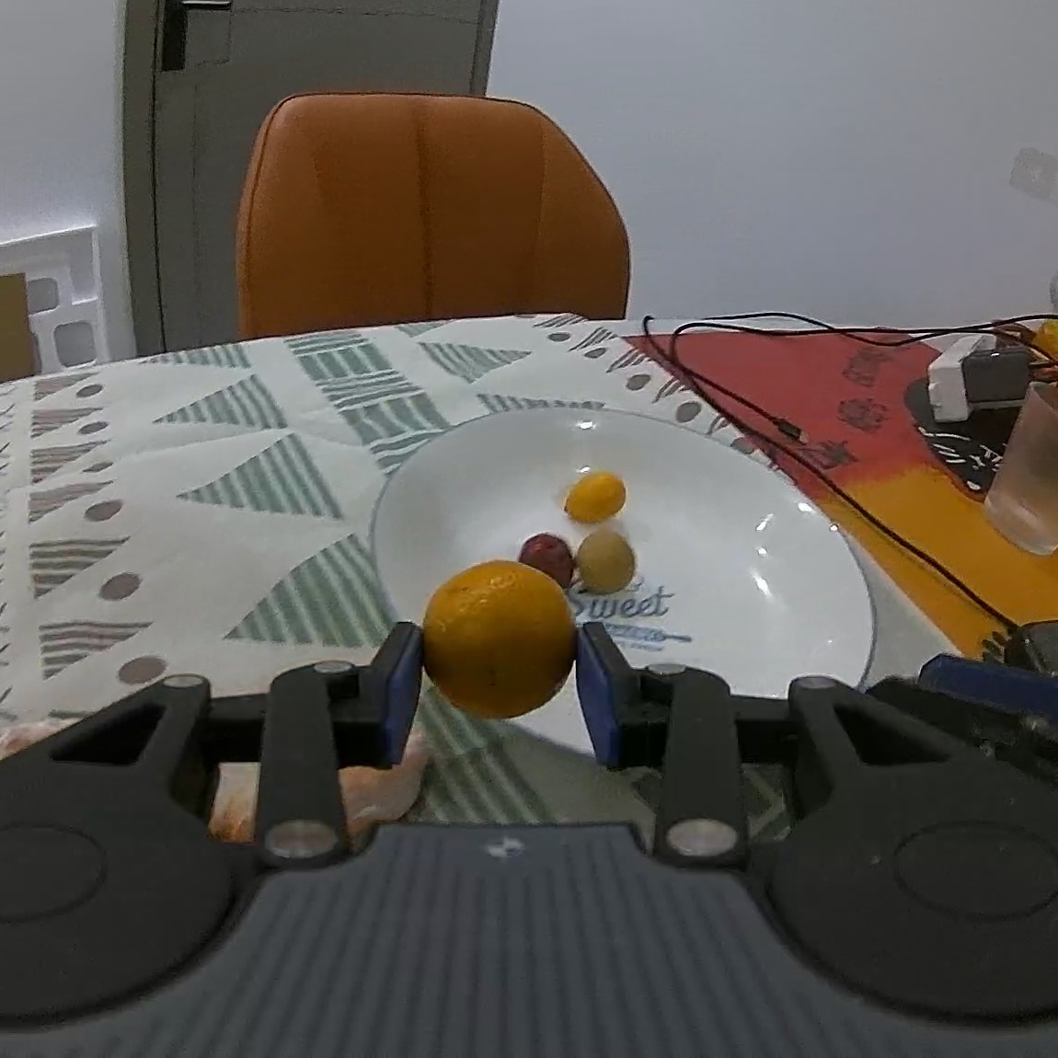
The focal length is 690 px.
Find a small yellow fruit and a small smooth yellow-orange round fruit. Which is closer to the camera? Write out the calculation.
Small yellow fruit: pixel (603, 557), depth ~ 27.1 cm
Small smooth yellow-orange round fruit: pixel (497, 624), depth ~ 13.5 cm
Compare the depths: 13.5 < 27.1
Closer to the camera: small smooth yellow-orange round fruit
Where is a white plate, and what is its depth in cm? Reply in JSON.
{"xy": [747, 586], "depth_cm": 29.6}
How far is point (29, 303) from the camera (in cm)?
125.9
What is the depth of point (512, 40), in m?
1.392
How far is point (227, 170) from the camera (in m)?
1.367
